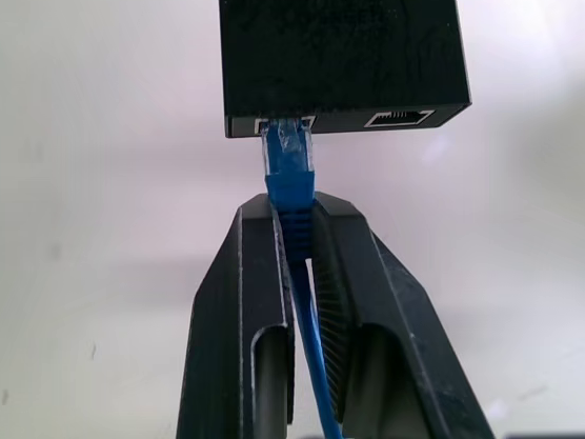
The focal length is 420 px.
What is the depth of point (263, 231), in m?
0.081
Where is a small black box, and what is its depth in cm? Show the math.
Position in the image: (341, 38)
Opposite edges: (221, 37), (458, 26)
Size in pixels = √((458 − 221)² + (37 − 26)²) = 237 px
Real size ≈ 5.0 cm
Depth = focal length × real size / size in pixels = 420 × 5.0 / 237 = 8.9 cm
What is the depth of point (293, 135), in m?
0.090
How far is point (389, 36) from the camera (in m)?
0.087
